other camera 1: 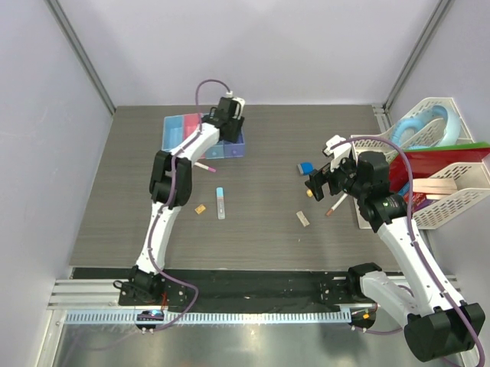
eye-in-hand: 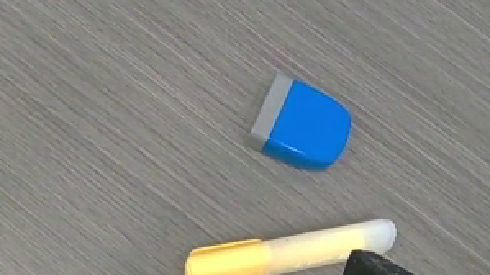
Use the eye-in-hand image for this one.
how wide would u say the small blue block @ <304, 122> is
Something like 5.2 centimeters.
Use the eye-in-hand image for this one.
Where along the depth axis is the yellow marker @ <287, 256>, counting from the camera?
The depth is 34.2 centimeters.
